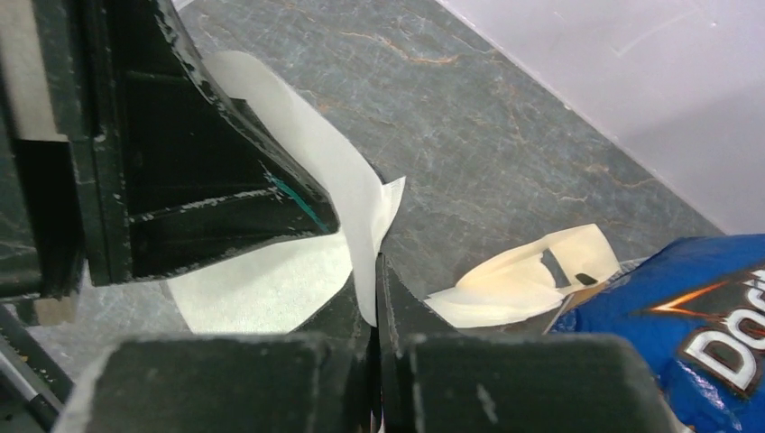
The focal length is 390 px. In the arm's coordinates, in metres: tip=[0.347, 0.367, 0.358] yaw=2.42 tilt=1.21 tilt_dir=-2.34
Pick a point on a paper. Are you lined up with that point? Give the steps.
Paper: at (505, 292)
Where the gripper would land if lowered vertically: (347, 320)
Offset right in the picture ≈ 0.167 m
Offset up in the picture ≈ 0.023 m
Picture right, in the arm's axes = (cos(yaw), sin(yaw)) = (cos(2.42), sin(2.42)) = (-0.751, 0.661)
Picture up, in the arm's axes = (-sin(yaw), cos(yaw)) = (-0.661, -0.751)
Move = offset right × picture right + offset up × picture up = 0.167 × (-0.751, 0.661) + 0.023 × (-0.661, -0.751) = (-0.141, 0.093) m
Goal = tip + move = (0.347, 0.367) + (-0.141, 0.093) = (0.206, 0.460) m
Length of the move = √((-0.141)² + 0.093²) = 0.169 m
Lined up (within 0.02 m)? 0.169 ≥ 0.02, so no
